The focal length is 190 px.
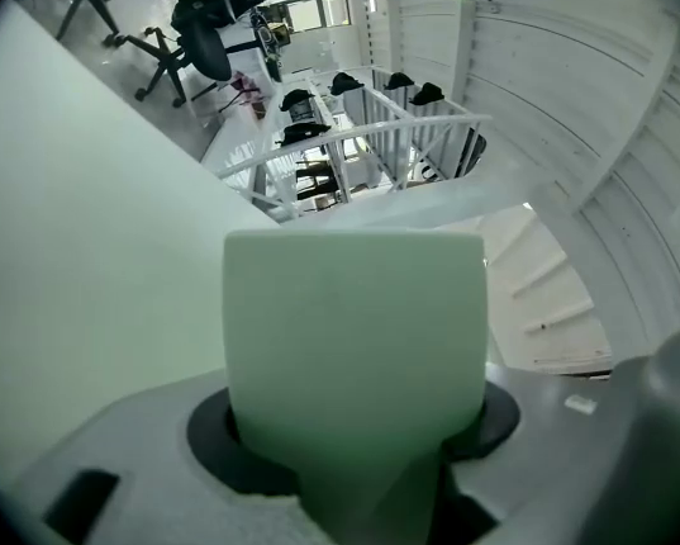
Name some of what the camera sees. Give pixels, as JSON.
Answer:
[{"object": "board", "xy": [55, 270]}]

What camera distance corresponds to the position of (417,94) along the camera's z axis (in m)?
0.89

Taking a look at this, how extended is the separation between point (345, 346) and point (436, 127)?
1.78 meters

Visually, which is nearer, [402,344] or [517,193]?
[402,344]

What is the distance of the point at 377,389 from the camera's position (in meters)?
0.08

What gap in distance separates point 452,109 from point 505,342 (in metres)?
7.83

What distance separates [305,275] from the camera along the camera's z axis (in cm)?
7.8

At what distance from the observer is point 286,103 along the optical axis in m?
1.16

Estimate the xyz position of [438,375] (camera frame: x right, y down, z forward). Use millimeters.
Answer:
(46, 49, 78)

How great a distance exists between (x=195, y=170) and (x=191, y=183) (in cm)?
2.1

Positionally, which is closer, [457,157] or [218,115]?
[457,157]

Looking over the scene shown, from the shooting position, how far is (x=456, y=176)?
1251mm

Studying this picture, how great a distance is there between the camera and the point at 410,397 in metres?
0.08

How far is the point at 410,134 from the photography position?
920 mm

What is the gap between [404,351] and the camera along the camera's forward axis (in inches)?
3.06

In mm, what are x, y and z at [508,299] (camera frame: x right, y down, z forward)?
(6517, 1168, 5903)

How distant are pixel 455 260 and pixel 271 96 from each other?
239.5cm

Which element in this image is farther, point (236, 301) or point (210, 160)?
point (210, 160)
